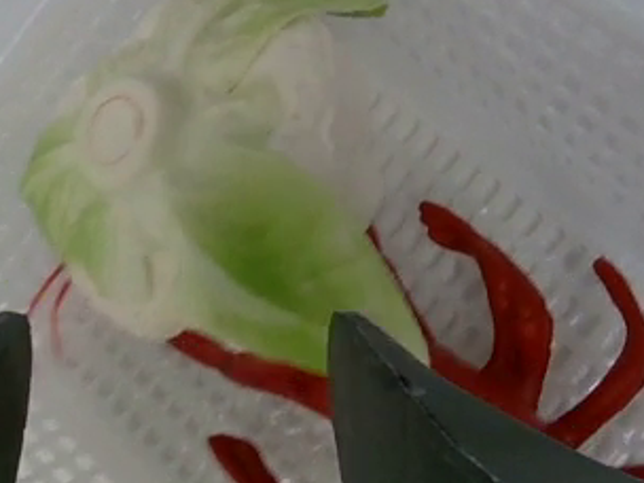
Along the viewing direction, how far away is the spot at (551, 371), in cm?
31.2 cm

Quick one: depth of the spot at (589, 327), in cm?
31.0 cm

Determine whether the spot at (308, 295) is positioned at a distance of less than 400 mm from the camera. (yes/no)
yes

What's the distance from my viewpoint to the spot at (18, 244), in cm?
31.1 cm

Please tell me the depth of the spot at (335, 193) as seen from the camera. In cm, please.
21.1 cm

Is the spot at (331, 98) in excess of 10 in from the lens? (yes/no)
no

